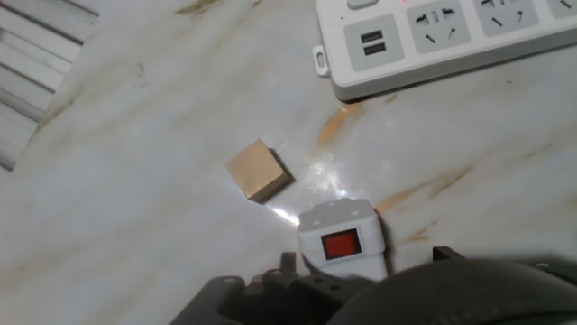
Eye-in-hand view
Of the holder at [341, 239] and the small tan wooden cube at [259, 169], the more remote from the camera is the small tan wooden cube.
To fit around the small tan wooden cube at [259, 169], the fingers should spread 3.2 centimeters.
